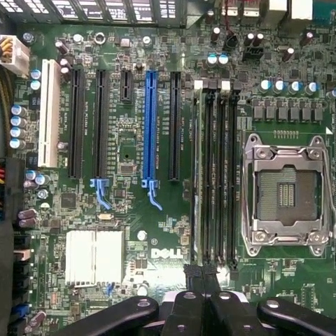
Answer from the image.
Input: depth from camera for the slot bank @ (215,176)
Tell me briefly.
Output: I'd say 0.232 m.
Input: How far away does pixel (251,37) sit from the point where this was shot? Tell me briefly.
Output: It's roughly 0.226 m from the lens.
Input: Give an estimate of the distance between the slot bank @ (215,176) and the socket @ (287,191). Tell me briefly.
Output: Roughly 0.063 m in a straight line.
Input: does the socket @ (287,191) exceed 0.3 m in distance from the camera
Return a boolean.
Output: false
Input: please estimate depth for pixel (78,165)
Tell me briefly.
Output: Its depth is about 0.236 m.
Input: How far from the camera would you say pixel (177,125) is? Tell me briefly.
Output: Approximately 0.234 m.
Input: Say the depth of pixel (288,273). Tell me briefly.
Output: I'd estimate 0.226 m.
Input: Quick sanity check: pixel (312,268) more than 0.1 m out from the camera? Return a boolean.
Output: true
